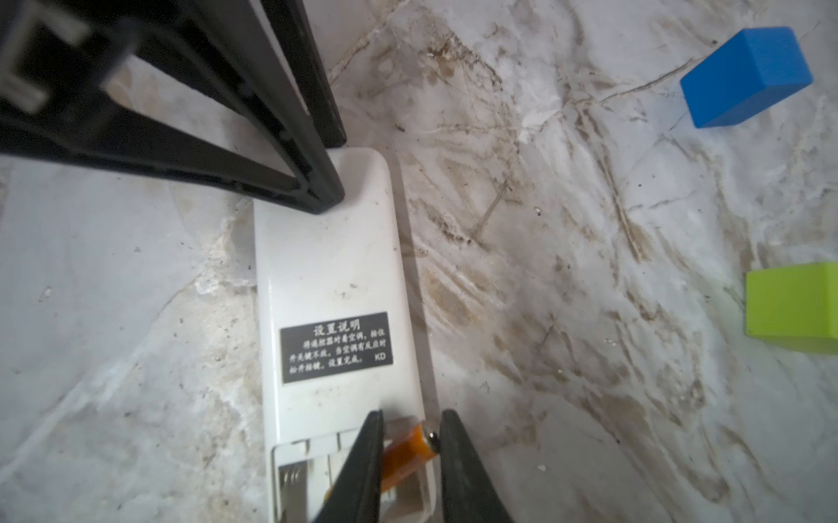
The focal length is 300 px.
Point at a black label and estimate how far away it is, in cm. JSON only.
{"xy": [330, 347], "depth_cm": 10.1}
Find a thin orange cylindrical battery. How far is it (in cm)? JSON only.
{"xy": [408, 453], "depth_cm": 9.0}
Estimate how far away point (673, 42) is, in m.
0.173
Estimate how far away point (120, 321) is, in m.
0.112
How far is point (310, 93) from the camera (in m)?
0.105
